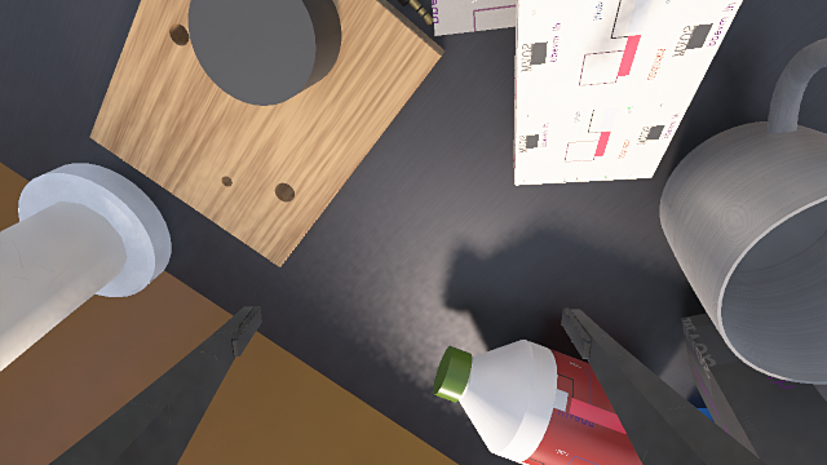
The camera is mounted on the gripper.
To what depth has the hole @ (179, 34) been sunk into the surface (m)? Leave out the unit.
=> 0.01
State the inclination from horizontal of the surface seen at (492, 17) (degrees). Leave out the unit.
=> 0
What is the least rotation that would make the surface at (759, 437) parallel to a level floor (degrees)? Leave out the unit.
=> 90
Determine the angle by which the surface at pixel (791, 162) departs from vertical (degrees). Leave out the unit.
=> 1
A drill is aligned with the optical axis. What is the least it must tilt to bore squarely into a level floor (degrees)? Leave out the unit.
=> 30
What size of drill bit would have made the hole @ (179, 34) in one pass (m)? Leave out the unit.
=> 0.01
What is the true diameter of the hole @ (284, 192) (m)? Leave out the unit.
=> 0.01
